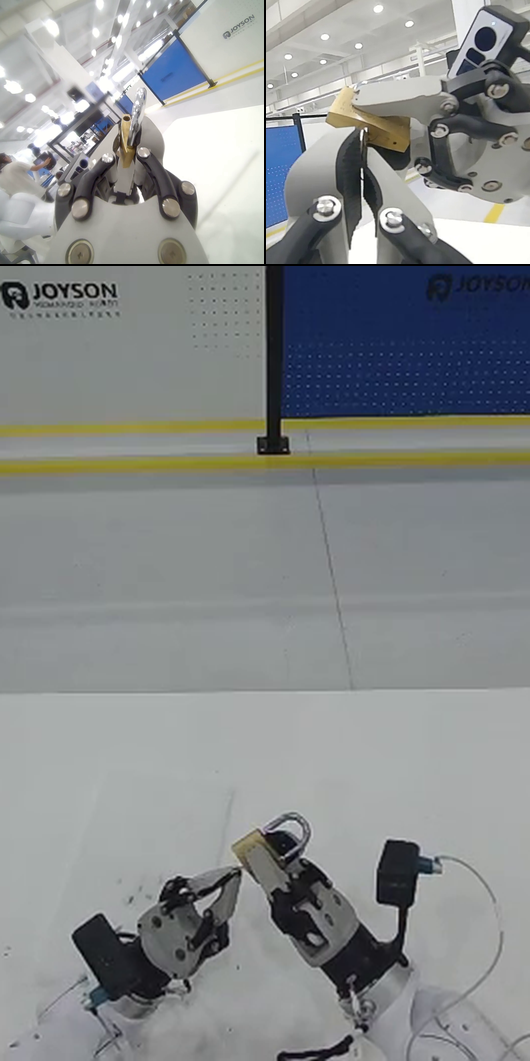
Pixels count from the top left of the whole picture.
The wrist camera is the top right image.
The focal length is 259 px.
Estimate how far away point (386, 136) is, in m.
0.14
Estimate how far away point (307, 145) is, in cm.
278.8
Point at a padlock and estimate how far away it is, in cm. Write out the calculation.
Pixel: (361, 120)
Edge pixels: (333, 102), (409, 140)
Apparent size = sqrt((409 - 333)^2 + (140 - 102)^2) = 85 px
True size: about 4.6 cm
Depth = focal length * true size / apparent size = 259 * 4.6 / 85 = 14.0 cm
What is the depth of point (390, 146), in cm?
13.9
